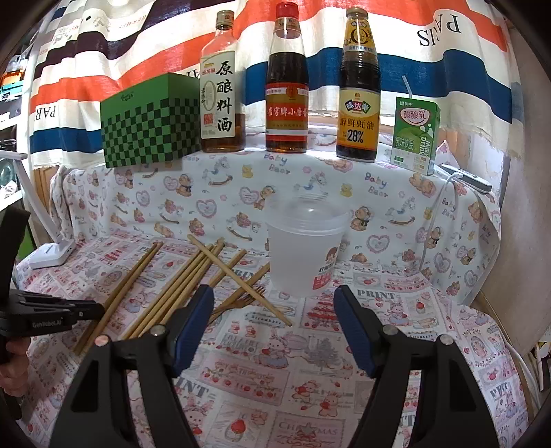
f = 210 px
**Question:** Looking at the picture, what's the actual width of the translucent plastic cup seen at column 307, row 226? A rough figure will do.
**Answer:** I'd estimate 7 centimeters.

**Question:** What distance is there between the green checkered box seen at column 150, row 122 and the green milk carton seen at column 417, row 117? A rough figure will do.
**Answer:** 38 centimeters or so.

